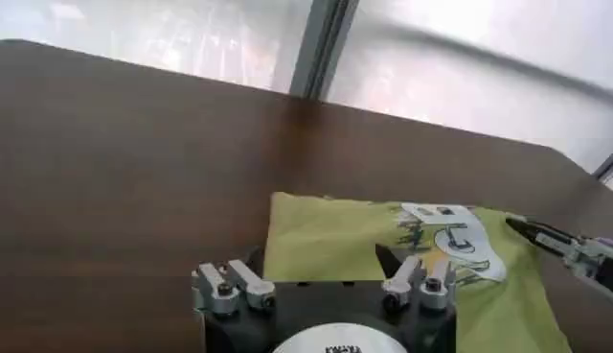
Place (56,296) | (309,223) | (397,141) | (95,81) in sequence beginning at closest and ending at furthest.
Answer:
(56,296)
(309,223)
(95,81)
(397,141)

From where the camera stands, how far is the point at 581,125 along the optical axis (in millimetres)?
1005

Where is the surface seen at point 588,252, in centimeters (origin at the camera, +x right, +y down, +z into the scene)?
(29.6, 7.9, 32.7)

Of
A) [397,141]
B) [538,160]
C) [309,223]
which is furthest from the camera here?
[538,160]

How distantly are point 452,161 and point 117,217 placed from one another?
517 mm

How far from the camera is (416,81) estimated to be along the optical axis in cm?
84.3

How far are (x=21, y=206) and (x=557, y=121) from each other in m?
1.280

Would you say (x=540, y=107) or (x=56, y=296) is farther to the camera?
(x=540, y=107)

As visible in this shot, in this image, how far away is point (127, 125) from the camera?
15.93 inches

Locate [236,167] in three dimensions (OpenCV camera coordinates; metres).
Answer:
(-0.085, -0.012, 0.395)

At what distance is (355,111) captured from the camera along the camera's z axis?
62.2 centimetres

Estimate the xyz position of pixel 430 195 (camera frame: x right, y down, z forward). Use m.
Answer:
(0.184, 0.027, 0.459)

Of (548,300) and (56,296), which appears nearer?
(56,296)

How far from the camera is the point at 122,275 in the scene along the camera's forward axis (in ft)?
0.822

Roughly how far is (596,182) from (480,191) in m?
0.354

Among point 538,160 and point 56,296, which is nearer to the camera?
point 56,296

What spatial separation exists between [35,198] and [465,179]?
1.854 ft

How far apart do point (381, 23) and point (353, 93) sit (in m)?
0.181

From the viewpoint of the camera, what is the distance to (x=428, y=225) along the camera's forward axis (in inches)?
12.97

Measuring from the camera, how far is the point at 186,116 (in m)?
0.456

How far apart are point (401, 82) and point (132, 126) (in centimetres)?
67.5

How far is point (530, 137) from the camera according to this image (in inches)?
39.61

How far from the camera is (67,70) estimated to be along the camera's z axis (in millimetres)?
469
